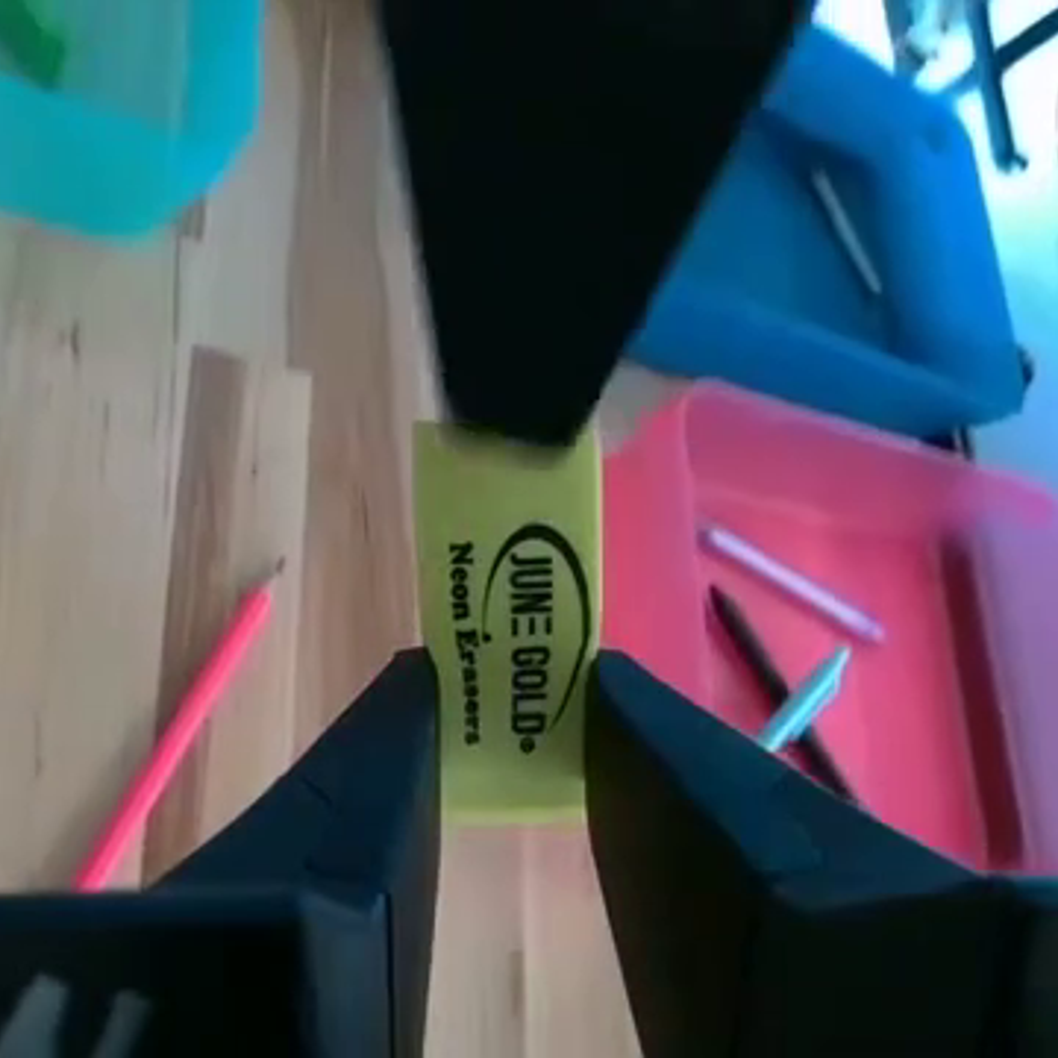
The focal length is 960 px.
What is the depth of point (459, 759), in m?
0.104
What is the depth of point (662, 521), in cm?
33.8
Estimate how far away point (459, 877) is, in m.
0.319
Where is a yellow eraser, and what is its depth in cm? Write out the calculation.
Position in the image: (506, 665)
Opposite edges: (421, 623), (598, 623)
Size in pixels = 598 - 421 = 177 px
True size ≈ 1.8 cm
Depth = focal length * true size / size in pixels = 960 * 1.8 / 177 = 9.8 cm
